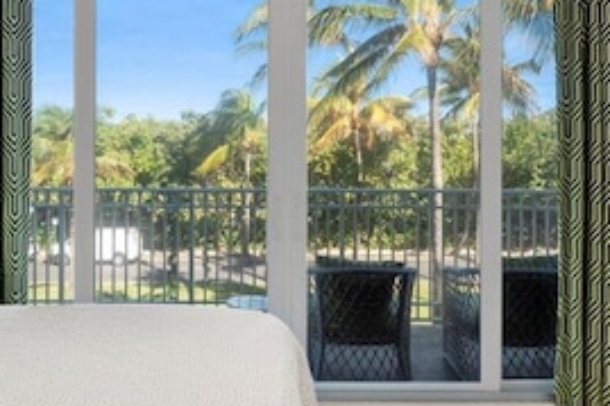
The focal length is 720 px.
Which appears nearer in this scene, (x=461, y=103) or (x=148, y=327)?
(x=148, y=327)

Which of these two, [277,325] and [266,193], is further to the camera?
[266,193]

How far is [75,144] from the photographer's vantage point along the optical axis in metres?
3.62

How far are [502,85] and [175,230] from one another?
1991 millimetres

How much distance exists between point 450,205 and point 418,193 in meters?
0.18

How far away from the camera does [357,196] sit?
389 centimetres

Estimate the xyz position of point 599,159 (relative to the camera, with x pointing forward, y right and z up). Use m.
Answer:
(3.65, 1.47, 0.22)

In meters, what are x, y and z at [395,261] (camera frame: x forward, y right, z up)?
(3.98, 0.49, -0.31)

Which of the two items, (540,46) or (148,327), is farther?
(540,46)

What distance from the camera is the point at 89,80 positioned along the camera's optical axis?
11.8ft

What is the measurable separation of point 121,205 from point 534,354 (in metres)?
2.39

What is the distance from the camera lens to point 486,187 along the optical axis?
3751 millimetres

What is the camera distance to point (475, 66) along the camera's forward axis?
378cm

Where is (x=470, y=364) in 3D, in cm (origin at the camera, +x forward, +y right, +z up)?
(392, 87, -84)

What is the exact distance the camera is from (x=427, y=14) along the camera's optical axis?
3.78 metres

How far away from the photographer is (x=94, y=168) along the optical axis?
363 cm

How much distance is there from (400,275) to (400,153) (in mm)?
649

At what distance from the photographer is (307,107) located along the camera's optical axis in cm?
368

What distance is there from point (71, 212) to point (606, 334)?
2826 millimetres

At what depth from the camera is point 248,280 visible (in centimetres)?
403

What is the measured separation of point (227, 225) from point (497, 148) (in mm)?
1528
